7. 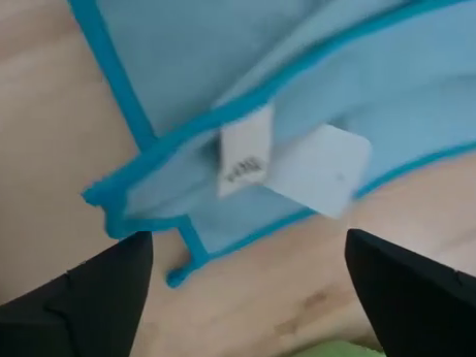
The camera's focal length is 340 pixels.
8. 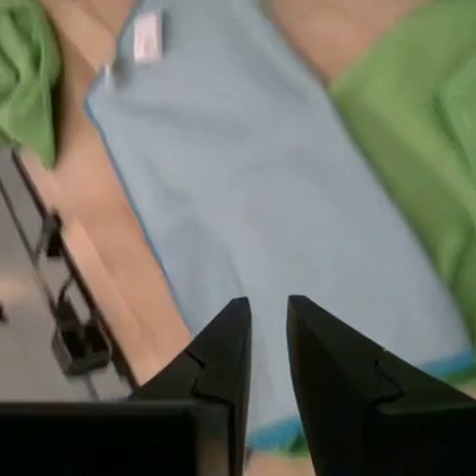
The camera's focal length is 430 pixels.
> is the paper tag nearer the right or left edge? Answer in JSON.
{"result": "left"}
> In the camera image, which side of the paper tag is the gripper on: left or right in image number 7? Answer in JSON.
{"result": "left"}
